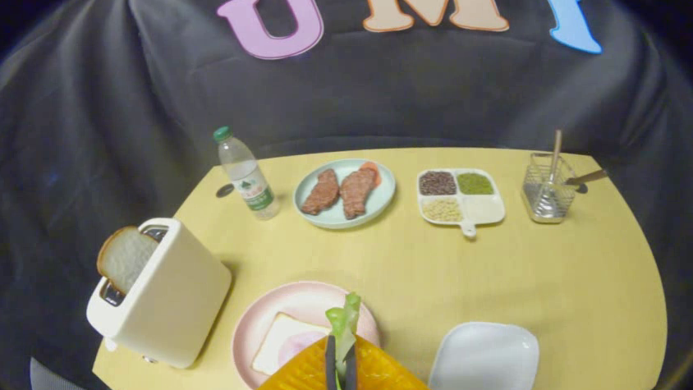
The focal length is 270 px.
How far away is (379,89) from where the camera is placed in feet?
2.263

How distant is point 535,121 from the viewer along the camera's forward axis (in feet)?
1.971

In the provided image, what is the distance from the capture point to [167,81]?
67.9 centimetres

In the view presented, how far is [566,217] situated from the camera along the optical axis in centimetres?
40.4

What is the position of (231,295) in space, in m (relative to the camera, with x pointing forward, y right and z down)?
(0.406, -0.201, 0.194)

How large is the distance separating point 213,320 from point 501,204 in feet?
1.842

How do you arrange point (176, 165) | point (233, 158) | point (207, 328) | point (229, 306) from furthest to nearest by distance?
point (176, 165) → point (233, 158) → point (229, 306) → point (207, 328)

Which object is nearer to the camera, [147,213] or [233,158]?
[233,158]

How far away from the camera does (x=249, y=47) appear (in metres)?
0.632

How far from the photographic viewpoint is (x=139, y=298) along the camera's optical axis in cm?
23.2

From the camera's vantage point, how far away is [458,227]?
445 mm

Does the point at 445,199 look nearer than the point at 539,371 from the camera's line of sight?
No

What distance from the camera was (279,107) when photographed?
0.765 metres

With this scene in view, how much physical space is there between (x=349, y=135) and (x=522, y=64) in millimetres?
572

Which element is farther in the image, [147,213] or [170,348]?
[147,213]

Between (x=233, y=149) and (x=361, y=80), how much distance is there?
42.5 cm

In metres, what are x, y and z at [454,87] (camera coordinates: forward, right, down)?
(0.631, 0.284, -0.342)

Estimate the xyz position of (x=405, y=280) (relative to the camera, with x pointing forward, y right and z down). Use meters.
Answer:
(0.379, 0.089, 0.145)

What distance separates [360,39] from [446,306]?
710 mm

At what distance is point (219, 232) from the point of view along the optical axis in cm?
55.6

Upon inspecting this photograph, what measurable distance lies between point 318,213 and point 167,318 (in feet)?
1.166

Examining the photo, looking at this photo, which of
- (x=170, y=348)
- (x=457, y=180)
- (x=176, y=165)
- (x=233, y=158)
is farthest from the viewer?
(x=176, y=165)

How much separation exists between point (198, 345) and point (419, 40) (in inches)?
34.10
